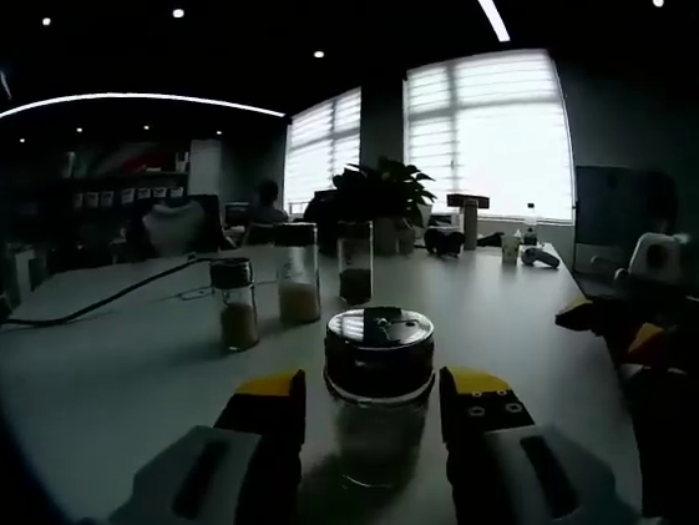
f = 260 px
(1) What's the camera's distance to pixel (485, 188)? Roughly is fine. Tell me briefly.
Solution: From where the picture was taken, pixel (485, 188) is about 2.1 meters away.
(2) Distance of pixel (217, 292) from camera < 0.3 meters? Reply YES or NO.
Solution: YES
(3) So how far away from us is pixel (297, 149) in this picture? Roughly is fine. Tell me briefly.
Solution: The camera sees pixel (297, 149) at a depth of 3.9 meters.
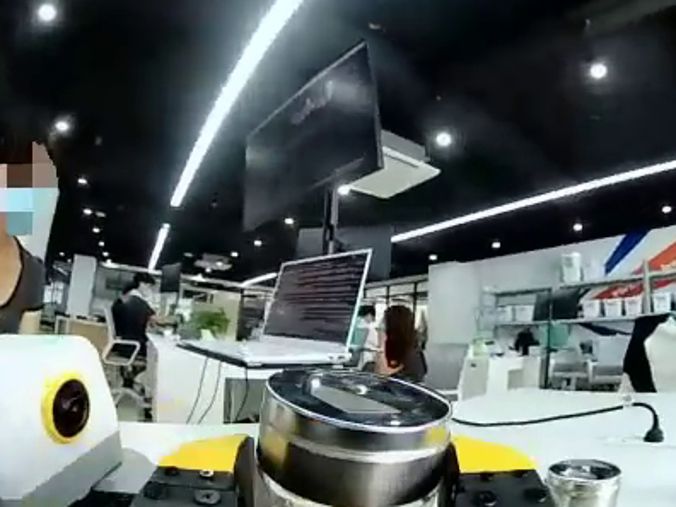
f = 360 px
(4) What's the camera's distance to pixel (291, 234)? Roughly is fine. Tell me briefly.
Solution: From where the picture was taken, pixel (291, 234) is about 5.5 meters away.
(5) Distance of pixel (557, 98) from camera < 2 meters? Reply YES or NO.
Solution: NO
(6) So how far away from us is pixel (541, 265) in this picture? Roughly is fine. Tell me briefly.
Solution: The camera sees pixel (541, 265) at a depth of 5.0 meters.
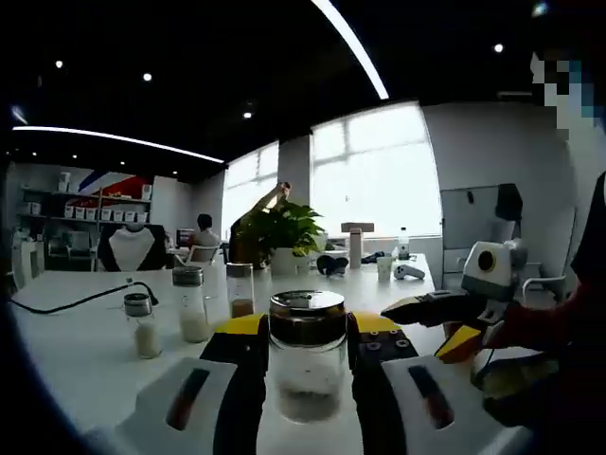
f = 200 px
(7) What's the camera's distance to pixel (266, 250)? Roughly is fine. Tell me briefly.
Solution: From where the picture was taken, pixel (266, 250) is about 0.9 meters away.
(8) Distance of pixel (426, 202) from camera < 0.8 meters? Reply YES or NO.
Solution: NO
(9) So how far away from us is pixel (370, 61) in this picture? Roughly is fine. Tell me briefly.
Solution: The camera sees pixel (370, 61) at a depth of 1.3 meters.
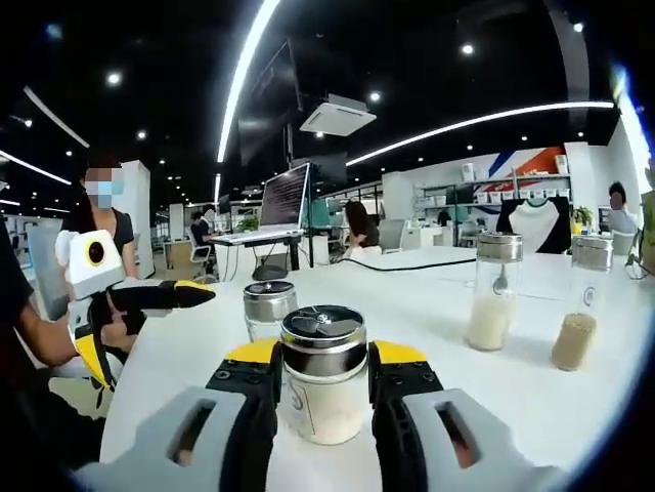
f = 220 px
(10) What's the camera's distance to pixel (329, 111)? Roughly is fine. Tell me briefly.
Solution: From where the picture was taken, pixel (329, 111) is about 2.6 meters away.
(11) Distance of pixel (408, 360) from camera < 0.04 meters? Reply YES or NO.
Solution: NO
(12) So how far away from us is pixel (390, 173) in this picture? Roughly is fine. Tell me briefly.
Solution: The camera sees pixel (390, 173) at a depth of 5.5 meters.
